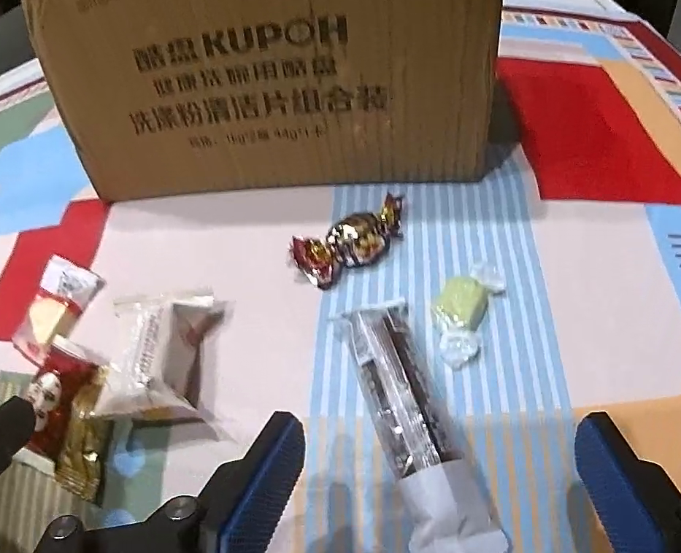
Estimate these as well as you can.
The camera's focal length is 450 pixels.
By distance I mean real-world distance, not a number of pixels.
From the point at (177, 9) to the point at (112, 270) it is 139 mm.
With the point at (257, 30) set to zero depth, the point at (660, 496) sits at -106 mm.
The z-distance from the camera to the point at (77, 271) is 223 mm.
